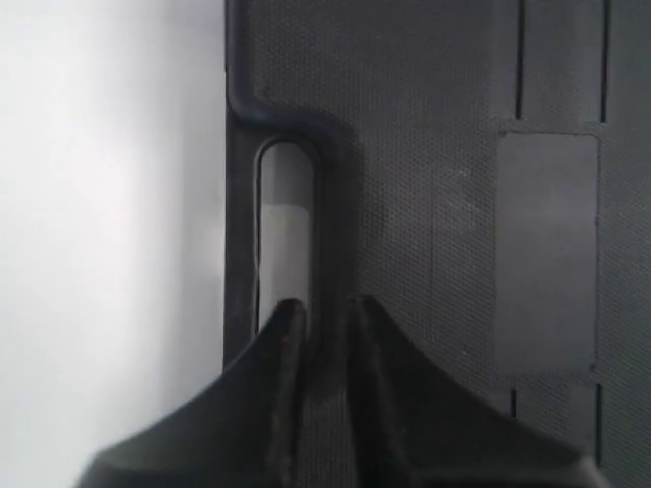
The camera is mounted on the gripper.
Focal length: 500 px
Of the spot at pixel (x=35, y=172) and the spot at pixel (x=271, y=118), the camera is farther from the spot at pixel (x=35, y=172).
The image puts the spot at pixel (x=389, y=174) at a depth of 18.9 cm.
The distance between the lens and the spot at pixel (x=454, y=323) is 19.5 cm.
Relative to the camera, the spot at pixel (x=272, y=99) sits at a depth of 18.1 cm.
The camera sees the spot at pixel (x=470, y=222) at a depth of 19.6 cm.
